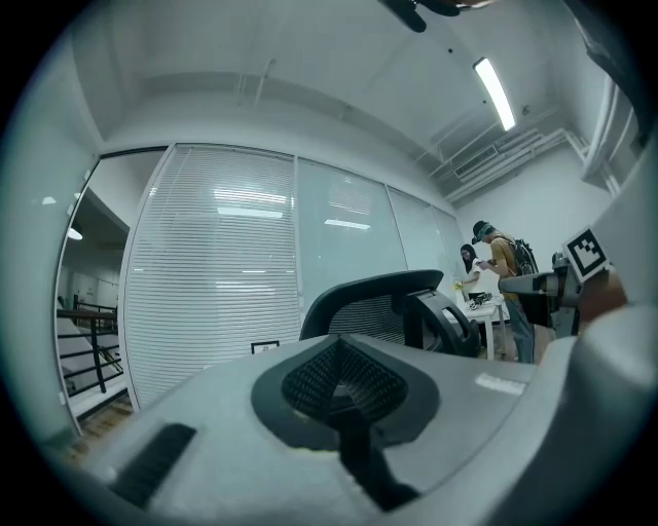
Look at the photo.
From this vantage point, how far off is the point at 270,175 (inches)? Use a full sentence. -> Relative to the camera, the point at 270,175 sits at a depth of 42 in.
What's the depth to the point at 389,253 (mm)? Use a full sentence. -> From where the picture was taken, the point at 389,253 is about 1377 mm away.
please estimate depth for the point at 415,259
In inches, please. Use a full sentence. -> Along the camera's viewing axis, the point at 415,259 is 61 in out.
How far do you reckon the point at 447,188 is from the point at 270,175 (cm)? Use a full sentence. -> The vector from the point at 447,188 to the point at 270,175 has a length of 339 cm.
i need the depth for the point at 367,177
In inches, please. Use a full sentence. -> In this image, the depth of the point at 367,177 is roughly 61 in.
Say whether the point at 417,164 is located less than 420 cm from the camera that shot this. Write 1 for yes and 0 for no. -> 1
